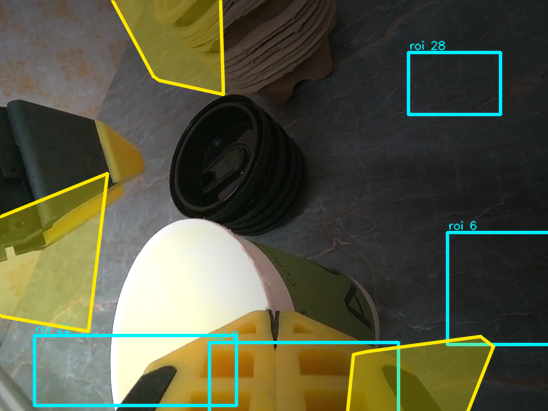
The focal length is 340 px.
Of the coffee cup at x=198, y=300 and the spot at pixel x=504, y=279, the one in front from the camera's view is the coffee cup at x=198, y=300.
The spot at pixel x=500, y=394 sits 166 millimeters from the camera.
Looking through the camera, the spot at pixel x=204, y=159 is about 257 millimeters away.
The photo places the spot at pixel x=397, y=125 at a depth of 243 millimeters.
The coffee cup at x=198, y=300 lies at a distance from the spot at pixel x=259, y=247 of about 51 millimeters.
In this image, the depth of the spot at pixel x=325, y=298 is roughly 134 millimeters.
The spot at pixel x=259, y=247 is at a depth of 115 millimeters.
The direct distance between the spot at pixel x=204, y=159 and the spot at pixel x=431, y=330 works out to 192 millimeters.
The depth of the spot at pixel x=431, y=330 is 191 millimeters.
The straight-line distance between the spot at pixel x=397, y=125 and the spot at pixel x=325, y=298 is 160 millimeters.
